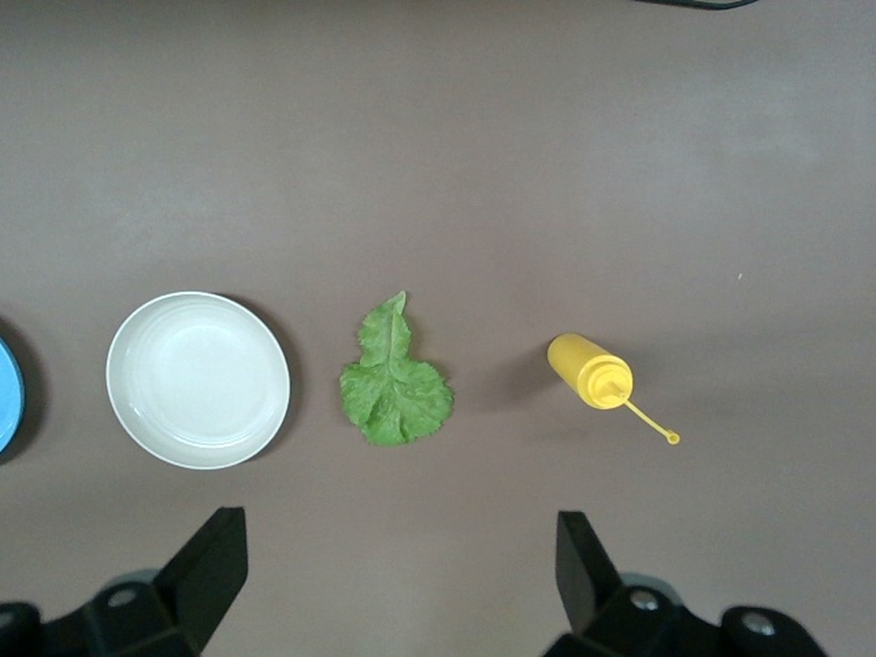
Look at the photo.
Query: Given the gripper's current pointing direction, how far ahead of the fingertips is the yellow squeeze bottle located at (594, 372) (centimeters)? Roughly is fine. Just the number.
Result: 28
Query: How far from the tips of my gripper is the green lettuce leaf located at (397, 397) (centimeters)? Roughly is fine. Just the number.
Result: 42
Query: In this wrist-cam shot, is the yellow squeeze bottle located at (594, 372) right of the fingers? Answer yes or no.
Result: Yes.
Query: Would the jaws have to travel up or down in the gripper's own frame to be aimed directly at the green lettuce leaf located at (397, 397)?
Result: down
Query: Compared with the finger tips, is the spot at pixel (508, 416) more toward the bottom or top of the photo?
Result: Top.
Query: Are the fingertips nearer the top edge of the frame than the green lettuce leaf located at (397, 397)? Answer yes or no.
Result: No.
